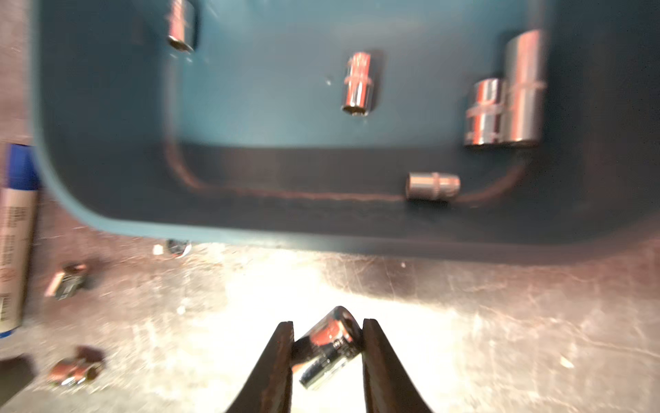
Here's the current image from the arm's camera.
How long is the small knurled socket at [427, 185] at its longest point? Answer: 26 mm
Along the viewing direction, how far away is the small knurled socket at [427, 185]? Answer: 120 mm
